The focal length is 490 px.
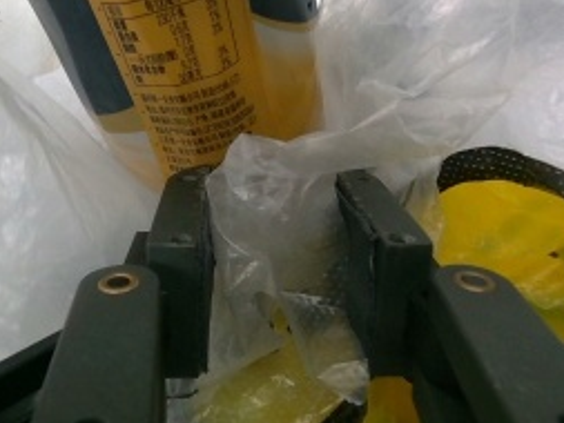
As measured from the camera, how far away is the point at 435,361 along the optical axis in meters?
0.074

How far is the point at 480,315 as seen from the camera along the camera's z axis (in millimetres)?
67

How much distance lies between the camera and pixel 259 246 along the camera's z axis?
0.297 feet

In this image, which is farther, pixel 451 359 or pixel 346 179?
pixel 346 179

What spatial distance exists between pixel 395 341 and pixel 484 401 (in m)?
0.024

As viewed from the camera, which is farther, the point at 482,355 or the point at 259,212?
the point at 259,212

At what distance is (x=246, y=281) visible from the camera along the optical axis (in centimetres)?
9.0

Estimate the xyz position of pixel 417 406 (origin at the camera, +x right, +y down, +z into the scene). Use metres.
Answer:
(0.021, 0.030, 0.077)

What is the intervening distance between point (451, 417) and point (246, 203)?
4.6 cm

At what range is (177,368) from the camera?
77mm

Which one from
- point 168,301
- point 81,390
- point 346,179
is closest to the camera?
point 81,390

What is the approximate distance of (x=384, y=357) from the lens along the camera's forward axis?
0.080 meters

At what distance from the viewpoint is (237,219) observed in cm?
8.9

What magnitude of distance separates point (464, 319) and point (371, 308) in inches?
0.65

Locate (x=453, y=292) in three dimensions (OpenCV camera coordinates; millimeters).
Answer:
(24, 11, 71)

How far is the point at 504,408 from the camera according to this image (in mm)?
53

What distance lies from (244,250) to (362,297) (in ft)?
0.074

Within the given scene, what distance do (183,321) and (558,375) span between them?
0.049 meters

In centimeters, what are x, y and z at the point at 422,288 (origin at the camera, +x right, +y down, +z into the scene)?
(2.1, 1.2, 7.7)

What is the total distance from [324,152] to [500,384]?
0.053m

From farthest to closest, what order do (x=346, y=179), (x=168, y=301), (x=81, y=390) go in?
(x=346, y=179) > (x=168, y=301) > (x=81, y=390)

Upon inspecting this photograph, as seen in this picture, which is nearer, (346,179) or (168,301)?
(168,301)

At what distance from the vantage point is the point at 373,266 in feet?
0.253
